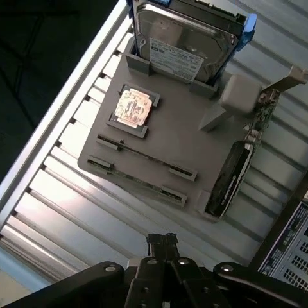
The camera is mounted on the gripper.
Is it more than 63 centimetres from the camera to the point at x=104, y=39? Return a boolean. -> false
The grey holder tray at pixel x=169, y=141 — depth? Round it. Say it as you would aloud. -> thirty-six centimetres
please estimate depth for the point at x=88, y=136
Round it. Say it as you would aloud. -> thirty-six centimetres
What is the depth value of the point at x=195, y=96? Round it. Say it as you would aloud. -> thirty-six centimetres
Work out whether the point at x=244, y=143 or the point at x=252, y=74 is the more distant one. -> the point at x=252, y=74
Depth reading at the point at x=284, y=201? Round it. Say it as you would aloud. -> thirty-six centimetres
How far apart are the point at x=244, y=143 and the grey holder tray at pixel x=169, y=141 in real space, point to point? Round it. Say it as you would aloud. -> eleven centimetres
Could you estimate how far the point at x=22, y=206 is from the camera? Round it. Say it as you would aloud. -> thirty-six centimetres
